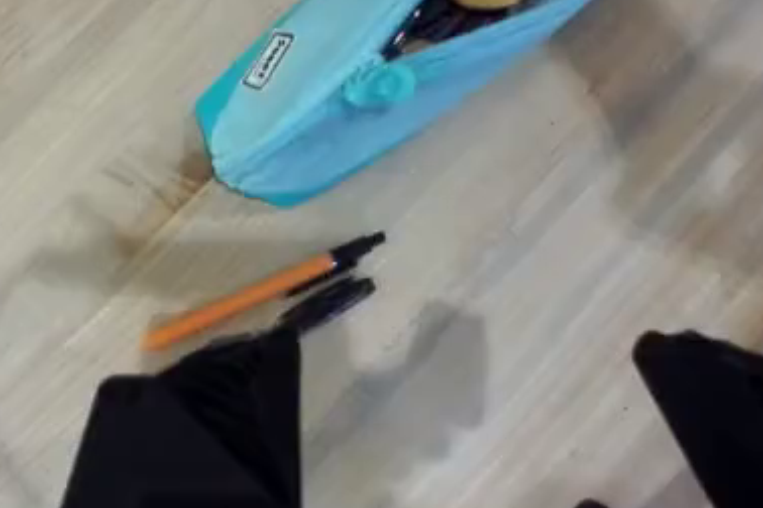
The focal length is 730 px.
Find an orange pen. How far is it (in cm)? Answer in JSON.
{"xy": [334, 263], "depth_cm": 41.0}
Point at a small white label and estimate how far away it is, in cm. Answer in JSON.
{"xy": [271, 57], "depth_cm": 36.8}
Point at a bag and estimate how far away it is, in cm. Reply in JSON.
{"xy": [315, 103], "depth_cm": 32.5}
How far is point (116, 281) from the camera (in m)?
0.400
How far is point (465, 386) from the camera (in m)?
0.427
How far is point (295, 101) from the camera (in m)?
0.332
